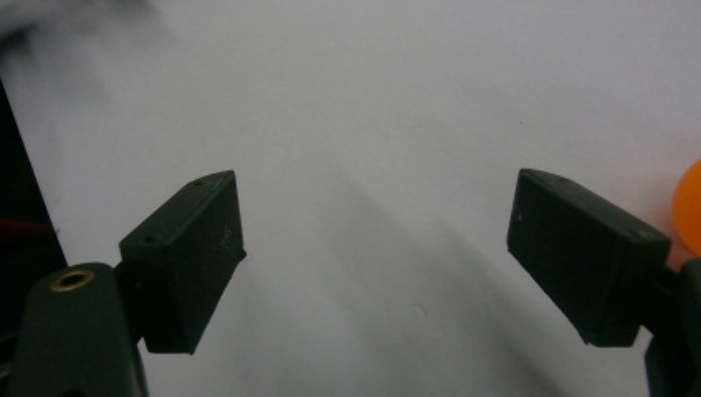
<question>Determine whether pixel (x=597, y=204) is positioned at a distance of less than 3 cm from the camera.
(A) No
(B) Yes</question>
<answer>A</answer>
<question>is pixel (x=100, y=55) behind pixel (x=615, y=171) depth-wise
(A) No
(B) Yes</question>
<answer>B</answer>
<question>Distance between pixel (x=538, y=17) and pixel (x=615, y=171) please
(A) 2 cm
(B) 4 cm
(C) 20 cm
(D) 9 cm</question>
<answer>D</answer>
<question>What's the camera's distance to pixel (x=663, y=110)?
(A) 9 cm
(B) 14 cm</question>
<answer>B</answer>
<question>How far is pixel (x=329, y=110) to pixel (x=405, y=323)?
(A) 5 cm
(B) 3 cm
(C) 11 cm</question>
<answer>C</answer>
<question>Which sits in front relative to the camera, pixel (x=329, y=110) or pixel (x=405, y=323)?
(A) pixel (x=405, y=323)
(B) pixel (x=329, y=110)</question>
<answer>A</answer>
